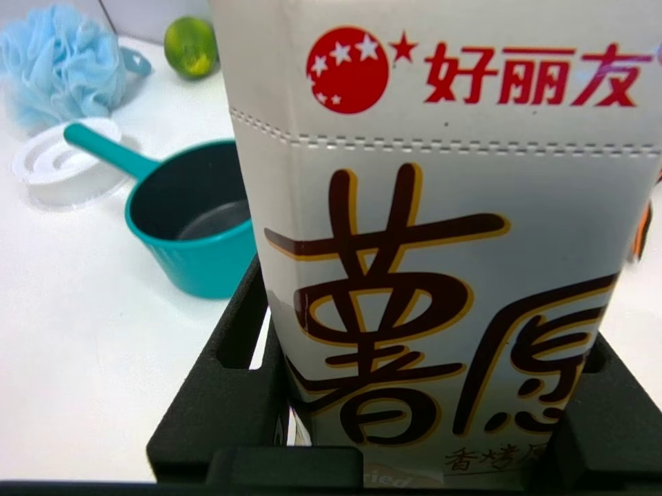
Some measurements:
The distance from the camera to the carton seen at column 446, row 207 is 2.3 inches.
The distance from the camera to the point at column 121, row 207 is 16.6 inches.
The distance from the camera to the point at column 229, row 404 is 3.1 inches.
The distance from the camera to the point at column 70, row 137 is 14.1 inches.
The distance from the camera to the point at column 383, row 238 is 2.4 inches.
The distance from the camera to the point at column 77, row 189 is 16.5 inches.
